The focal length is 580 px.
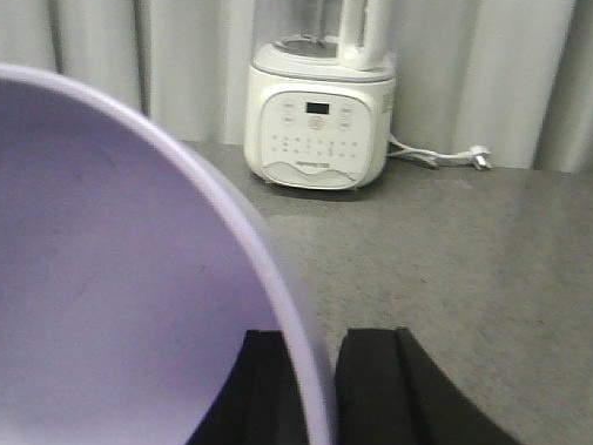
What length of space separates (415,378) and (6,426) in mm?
121

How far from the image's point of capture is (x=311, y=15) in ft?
2.61

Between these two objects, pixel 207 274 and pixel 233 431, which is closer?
pixel 233 431

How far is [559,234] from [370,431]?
0.74m

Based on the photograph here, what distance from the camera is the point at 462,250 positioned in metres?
0.70

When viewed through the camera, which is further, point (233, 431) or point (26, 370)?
point (26, 370)

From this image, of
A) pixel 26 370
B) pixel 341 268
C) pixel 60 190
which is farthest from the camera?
pixel 341 268

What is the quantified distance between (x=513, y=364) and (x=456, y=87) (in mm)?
516

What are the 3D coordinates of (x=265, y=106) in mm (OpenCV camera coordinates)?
(-39, -148, 741)

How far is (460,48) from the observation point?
34.68 inches

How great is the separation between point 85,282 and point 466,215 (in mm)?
691

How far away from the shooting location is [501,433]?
78mm

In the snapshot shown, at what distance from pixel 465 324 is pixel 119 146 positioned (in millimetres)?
508

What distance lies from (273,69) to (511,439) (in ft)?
2.29

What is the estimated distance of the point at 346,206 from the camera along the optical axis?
787 millimetres

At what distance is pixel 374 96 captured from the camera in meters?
0.73

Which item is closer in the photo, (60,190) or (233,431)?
(233,431)

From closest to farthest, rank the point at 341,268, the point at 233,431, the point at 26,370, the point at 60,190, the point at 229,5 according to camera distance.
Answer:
the point at 233,431 < the point at 60,190 < the point at 26,370 < the point at 341,268 < the point at 229,5

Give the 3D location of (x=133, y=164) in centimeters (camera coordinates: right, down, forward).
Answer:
(-3.5, -1.2, 12.7)

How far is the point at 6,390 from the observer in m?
0.16

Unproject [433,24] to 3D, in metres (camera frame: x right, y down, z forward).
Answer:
(0.204, -0.296, 0.857)

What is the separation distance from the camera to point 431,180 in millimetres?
879

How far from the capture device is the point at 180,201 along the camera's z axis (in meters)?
0.13
